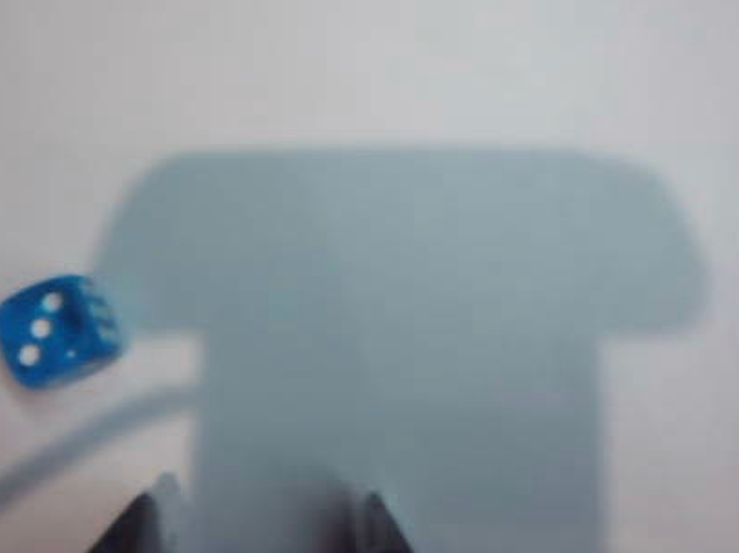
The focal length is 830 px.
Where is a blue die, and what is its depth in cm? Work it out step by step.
Position in the image: (57, 329)
Opposite edges: (36, 285), (76, 377)
Size in pixels = √((76 - 36)² + (377 - 285)²) = 100 px
Real size ≈ 1.3 cm
Depth = focal length × real size / size in pixels = 830 × 1.3 / 100 = 10.8 cm
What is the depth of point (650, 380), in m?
0.110
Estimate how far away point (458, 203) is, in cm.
11.8
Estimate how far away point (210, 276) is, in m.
0.118
